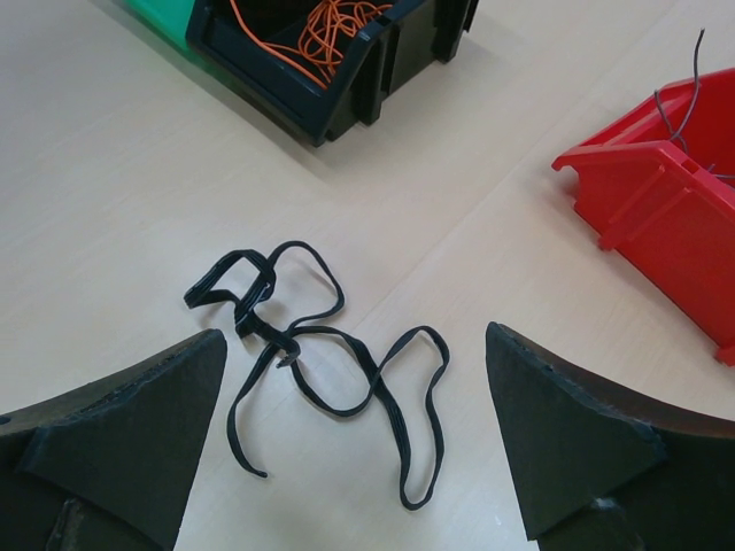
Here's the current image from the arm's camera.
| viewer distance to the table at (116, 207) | 26.9 centimeters |
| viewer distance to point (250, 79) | 27.6 centimeters |
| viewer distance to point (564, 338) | 25.4 centimeters |
